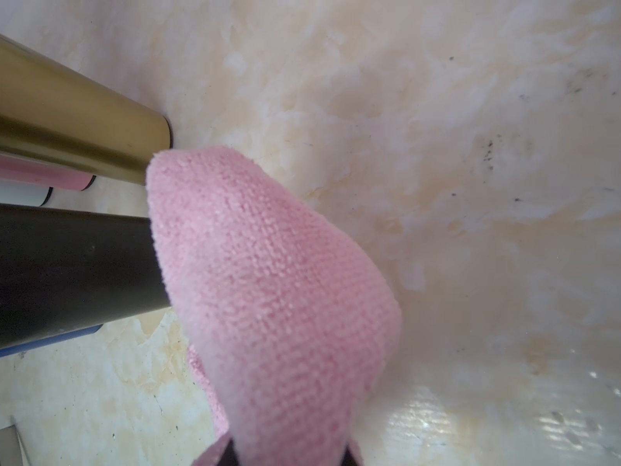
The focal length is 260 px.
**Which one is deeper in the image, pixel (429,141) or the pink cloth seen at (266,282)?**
Pixel (429,141).

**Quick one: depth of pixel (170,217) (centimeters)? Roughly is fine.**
7 centimeters.

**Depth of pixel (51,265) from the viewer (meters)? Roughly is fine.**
0.11 meters.

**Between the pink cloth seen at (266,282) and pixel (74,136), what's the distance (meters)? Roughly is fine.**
0.20 meters.

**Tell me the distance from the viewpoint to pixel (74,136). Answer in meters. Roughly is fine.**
0.16 meters.

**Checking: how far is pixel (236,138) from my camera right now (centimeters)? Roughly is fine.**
20 centimeters.

